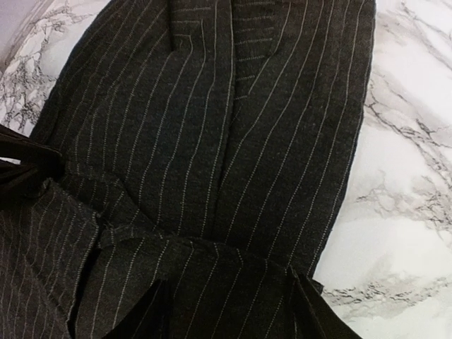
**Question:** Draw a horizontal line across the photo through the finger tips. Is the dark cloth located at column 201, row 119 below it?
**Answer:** no

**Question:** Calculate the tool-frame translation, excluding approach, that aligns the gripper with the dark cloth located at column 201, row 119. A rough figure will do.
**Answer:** 0.01 meters left and 0.06 meters up

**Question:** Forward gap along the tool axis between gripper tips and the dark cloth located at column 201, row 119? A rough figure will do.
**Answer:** 0.06 meters

